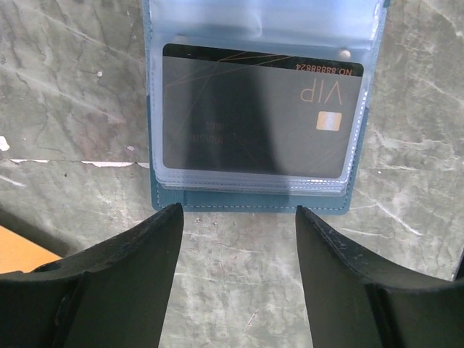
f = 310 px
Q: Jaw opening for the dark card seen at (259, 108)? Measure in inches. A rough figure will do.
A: 2
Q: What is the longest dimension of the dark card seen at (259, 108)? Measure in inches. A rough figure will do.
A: 3
